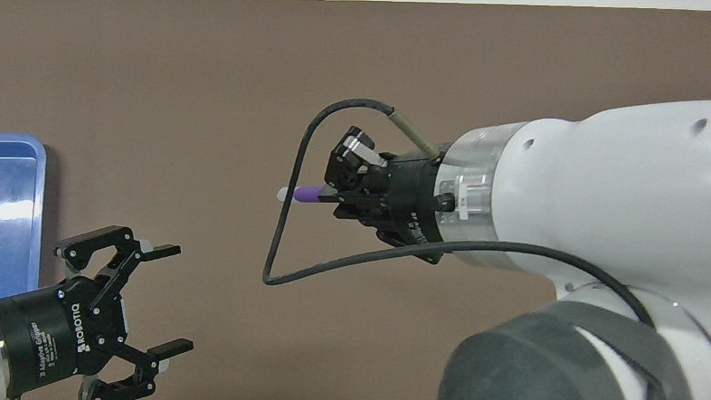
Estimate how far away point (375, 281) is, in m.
0.88
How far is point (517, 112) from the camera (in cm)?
92.2
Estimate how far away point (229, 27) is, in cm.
93.0
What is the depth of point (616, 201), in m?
0.28
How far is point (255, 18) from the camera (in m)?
0.93
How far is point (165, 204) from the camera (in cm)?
88.9
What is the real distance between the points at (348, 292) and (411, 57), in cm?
36.5
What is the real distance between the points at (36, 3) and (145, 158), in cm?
29.3
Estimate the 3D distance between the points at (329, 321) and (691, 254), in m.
0.63
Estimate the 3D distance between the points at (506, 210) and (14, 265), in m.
0.75
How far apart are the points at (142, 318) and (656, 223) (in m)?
0.72
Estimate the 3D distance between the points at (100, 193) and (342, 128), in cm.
36.1
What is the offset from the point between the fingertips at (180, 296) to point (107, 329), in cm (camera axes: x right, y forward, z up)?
-4.8, -6.1, -2.3
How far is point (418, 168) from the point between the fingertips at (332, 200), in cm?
16.1
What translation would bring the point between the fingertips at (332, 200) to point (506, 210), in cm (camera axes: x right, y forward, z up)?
8.9, -22.5, -2.0
